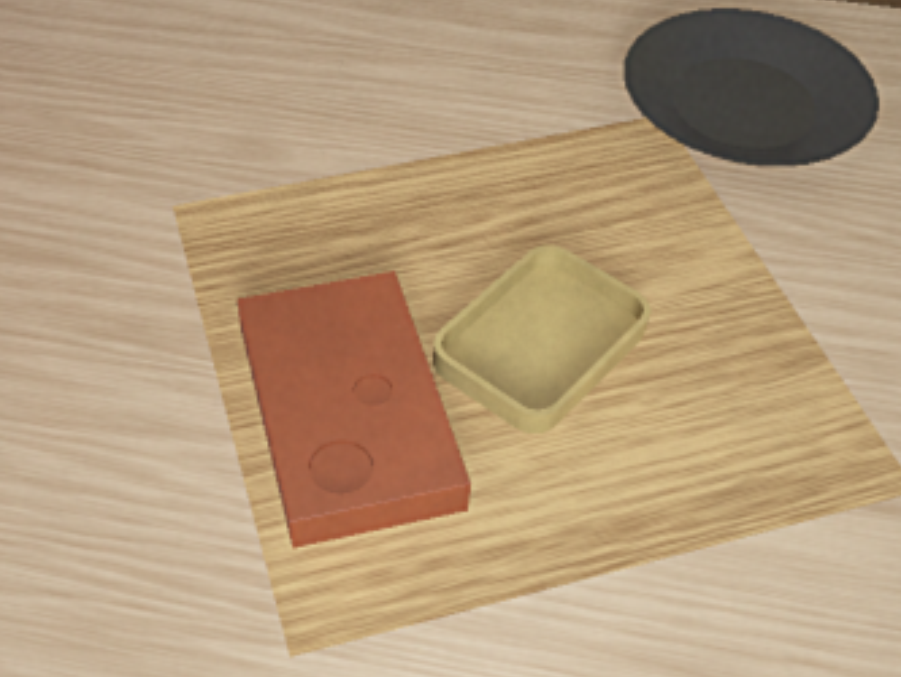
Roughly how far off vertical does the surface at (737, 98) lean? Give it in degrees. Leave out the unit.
90
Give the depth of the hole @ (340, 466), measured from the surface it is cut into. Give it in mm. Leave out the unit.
4
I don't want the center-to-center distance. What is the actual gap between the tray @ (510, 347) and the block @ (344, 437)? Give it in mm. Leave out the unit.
11
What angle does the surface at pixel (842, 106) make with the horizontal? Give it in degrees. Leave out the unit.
25
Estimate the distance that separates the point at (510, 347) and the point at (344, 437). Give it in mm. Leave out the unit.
149
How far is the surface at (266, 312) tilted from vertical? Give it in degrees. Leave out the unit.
90
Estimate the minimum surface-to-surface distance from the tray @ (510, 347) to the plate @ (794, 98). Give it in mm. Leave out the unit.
150
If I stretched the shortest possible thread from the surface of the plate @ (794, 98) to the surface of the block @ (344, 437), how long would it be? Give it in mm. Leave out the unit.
262
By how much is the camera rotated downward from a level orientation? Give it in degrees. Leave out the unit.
49
